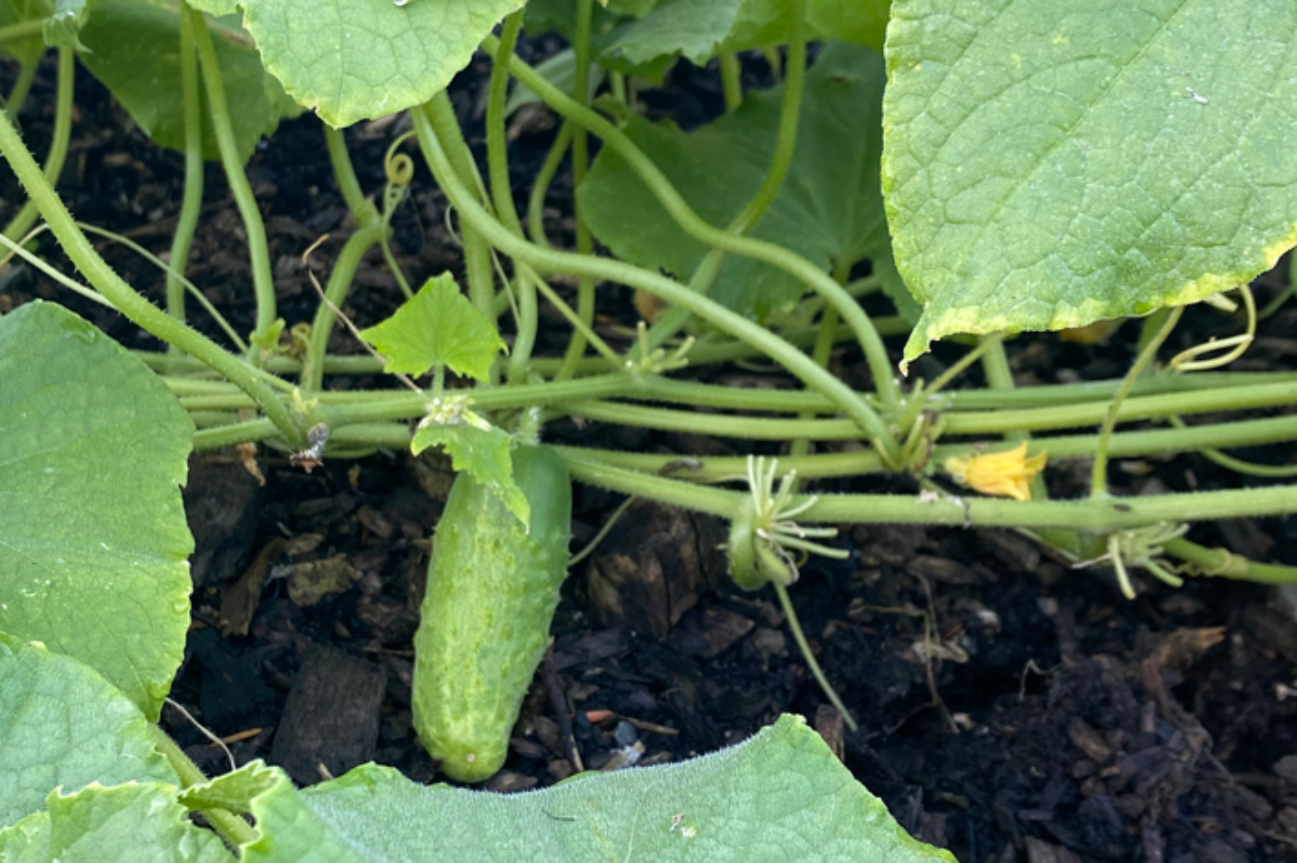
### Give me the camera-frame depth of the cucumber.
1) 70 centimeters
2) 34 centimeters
1

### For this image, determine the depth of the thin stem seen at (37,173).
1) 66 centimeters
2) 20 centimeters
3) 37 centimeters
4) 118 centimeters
1

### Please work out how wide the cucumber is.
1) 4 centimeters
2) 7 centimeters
1

